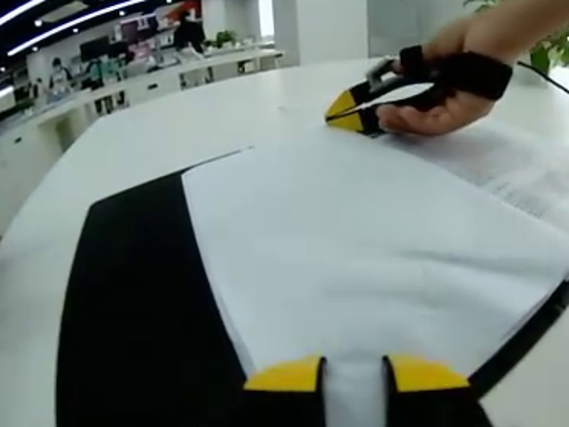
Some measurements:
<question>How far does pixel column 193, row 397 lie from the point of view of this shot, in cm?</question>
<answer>11.9</answer>
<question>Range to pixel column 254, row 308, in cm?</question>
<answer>15.7</answer>
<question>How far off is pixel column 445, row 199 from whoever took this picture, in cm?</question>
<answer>19.8</answer>
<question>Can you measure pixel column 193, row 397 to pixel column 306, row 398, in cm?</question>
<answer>6.1</answer>
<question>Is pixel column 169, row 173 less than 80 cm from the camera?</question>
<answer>yes</answer>
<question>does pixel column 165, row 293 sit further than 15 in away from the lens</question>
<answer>no</answer>
